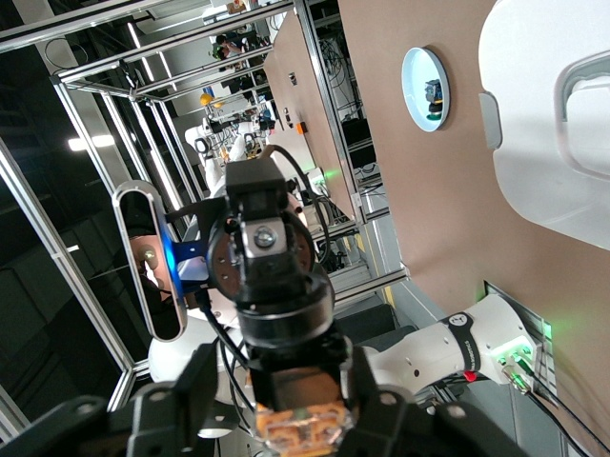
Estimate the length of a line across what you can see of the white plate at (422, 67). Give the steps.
Real size ≈ 17.6 cm
Edge pixels: (415, 47), (435, 129)
Size in pixels = √((435 - 415)² + (129 - 47)²) = 84 px
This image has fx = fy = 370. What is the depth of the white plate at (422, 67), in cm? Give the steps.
Depth = focal length · real size / size in pixels = 370 · 17.6 / 84 = 77.5 cm
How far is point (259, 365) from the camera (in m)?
0.148
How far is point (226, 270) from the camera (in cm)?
24.3
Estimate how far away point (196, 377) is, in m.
0.129
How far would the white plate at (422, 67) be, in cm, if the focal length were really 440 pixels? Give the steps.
Depth = focal length · real size / size in pixels = 440 · 17.6 / 84 = 92.2 cm
